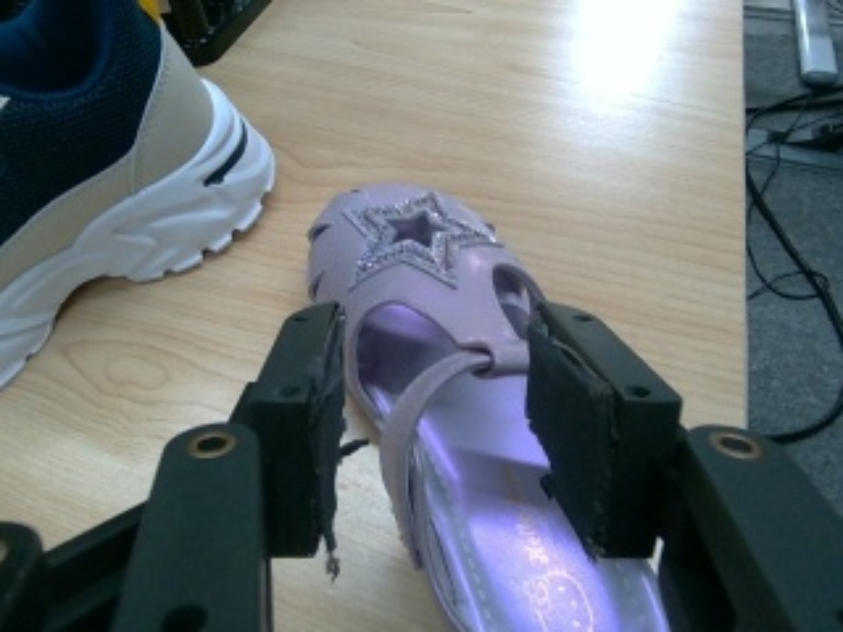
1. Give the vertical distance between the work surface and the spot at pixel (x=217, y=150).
3.7 centimeters.
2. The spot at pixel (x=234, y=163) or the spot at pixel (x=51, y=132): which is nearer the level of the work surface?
The spot at pixel (x=234, y=163).
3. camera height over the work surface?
17.4 centimeters.
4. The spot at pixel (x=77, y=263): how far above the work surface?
2.2 centimeters.
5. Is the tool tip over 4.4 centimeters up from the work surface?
Yes.
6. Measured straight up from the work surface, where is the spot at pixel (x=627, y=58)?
0.0 centimeters.
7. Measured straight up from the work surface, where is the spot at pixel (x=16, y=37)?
7.6 centimeters.
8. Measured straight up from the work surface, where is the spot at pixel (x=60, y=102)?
7.8 centimeters.
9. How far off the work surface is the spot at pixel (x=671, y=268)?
0.0 centimeters.
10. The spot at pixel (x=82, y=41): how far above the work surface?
8.1 centimeters.
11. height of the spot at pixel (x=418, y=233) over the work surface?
4.9 centimeters.
